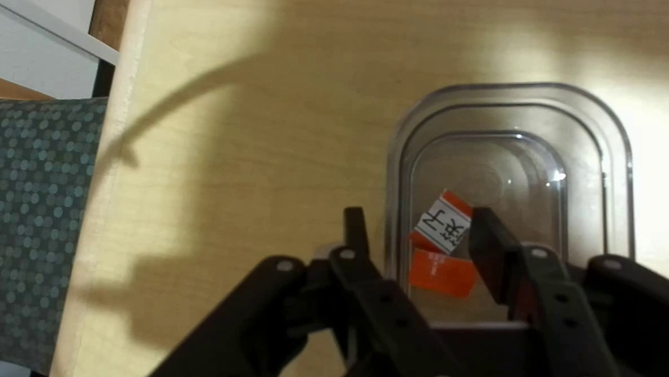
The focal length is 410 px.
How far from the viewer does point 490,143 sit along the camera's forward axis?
0.642 feet

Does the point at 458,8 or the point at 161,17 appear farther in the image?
the point at 161,17

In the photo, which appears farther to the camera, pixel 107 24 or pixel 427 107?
pixel 107 24

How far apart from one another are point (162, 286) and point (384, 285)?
161 mm

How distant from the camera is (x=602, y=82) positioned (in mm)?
188

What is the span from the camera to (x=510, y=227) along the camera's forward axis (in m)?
0.190

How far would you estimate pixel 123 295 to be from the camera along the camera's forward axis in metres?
0.226

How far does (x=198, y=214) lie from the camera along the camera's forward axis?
0.730 ft

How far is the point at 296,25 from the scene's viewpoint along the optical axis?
223mm

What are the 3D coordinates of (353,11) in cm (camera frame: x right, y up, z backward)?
(1.0, 9.2, -21.7)

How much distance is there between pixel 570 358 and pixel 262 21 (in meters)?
0.212

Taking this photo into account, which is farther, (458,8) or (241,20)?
(241,20)

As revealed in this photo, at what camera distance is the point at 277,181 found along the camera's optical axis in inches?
8.48

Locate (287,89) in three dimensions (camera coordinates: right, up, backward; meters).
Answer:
(-0.025, 0.052, -0.220)

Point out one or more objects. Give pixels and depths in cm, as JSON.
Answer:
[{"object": "orange packet", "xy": [441, 274], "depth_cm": 18.6}, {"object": "white-and-orange packet", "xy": [444, 224], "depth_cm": 18.5}]

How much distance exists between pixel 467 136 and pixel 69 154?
0.585 m

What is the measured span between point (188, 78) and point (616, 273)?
0.708ft

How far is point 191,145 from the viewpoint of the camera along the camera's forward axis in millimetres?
228
